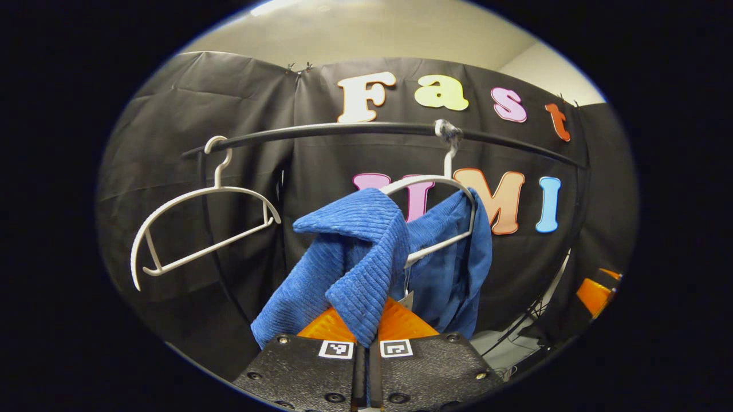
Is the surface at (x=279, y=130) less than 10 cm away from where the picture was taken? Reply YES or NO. NO.
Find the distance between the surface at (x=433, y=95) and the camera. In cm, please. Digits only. 60.1
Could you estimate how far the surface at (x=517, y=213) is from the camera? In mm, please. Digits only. 565
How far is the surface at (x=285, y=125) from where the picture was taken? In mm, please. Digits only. 742
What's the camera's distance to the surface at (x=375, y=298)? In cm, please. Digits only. 9.1
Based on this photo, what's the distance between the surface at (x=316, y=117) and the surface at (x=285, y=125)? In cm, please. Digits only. 16.0
